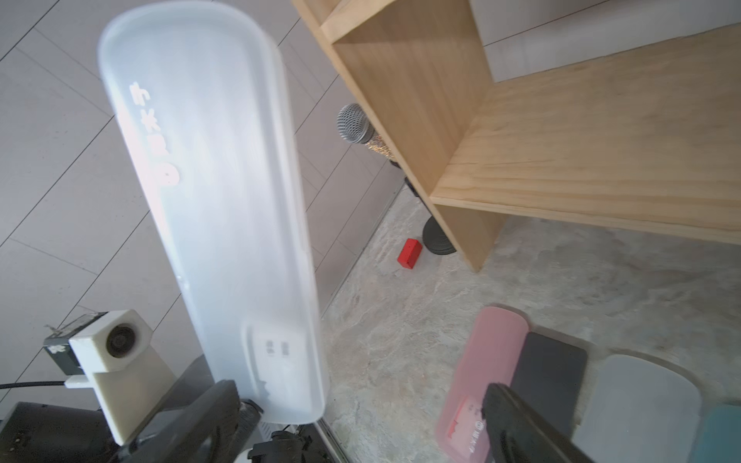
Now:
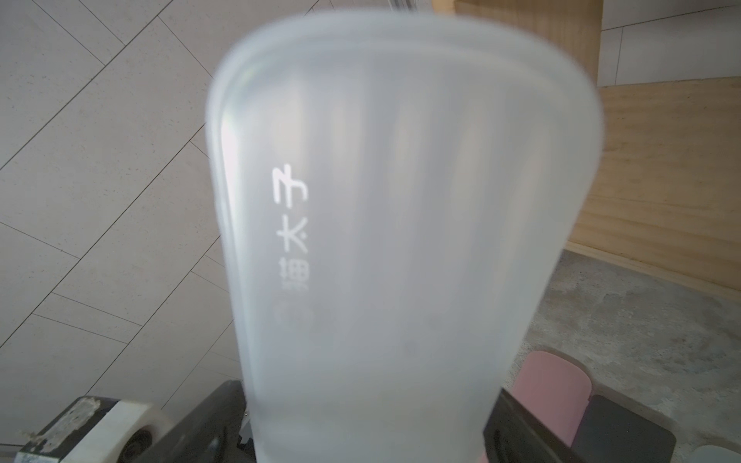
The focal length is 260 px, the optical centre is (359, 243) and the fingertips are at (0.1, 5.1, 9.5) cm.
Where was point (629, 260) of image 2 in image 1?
[523, 208]
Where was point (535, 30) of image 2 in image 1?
[413, 51]
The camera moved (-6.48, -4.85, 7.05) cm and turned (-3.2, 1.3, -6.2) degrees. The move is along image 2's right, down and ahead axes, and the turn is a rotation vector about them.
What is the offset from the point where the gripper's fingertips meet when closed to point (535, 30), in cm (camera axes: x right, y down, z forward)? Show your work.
In image 1: (413, 51)
Lens distortion: small
With the camera's turn undone = (413, 51) rotated by (3.2, -1.3, 6.2) degrees = (431, 36)
Disparity in x = 431 - 535 = -104 px
Pixels from centre = 431 - 359 = 72 px
Depth = (focal length * move right - pixels from centre * move ahead) / disparity = (260 * (-6.48) - 72 * 7.05) / (-104) = (-1684.8 - 507.6) / (-104) = -2192.4 / (-104) = 21.1 cm
Right of the camera ~ 14.3 cm
Down from the camera ~ -16.2 cm
From the fingertips = (right, down, depth) - fingertips = (14.3, -16.2, 21.1) - (0.1, 5.1, 9.5) = (14.2, -21.3, 11.6) cm
Between the fingers? no
